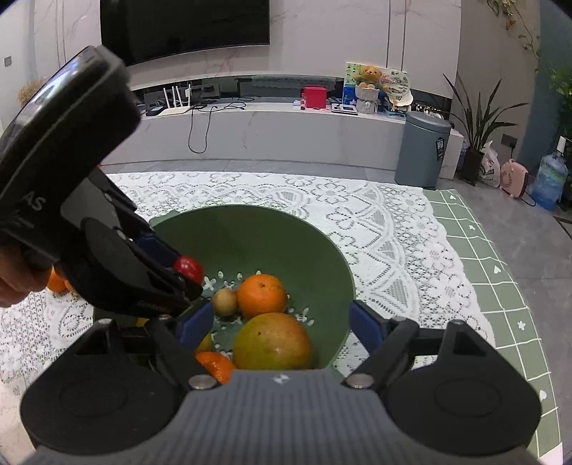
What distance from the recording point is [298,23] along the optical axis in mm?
1197

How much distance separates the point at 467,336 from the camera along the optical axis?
0.070 metres

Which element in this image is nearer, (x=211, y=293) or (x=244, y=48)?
(x=211, y=293)

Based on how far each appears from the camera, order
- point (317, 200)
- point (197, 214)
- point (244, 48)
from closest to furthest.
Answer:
point (197, 214) → point (317, 200) → point (244, 48)

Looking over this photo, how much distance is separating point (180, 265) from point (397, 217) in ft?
1.058

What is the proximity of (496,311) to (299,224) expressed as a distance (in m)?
0.268

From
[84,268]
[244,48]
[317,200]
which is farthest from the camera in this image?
[244,48]

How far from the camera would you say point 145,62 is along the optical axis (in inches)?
54.15

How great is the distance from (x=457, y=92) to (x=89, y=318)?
1.978 meters

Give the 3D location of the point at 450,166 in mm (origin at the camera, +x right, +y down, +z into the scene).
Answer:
(1051, -464, 1389)

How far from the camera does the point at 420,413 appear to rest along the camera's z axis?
0.137 ft

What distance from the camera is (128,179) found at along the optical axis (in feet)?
1.661

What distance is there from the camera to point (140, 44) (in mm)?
1225

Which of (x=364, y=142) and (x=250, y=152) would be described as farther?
(x=250, y=152)

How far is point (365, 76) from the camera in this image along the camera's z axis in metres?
1.320

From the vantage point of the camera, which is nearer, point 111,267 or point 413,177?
point 111,267

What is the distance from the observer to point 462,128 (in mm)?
1379

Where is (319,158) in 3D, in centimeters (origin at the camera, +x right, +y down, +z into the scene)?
(21.3, -48.0, 150.1)

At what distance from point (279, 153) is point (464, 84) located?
134.7 cm

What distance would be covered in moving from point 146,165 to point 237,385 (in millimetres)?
1856

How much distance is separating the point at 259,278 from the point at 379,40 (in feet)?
5.515

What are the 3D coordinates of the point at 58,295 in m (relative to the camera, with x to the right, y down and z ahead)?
(-0.300, 0.074, 0.259)

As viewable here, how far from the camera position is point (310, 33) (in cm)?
123.4
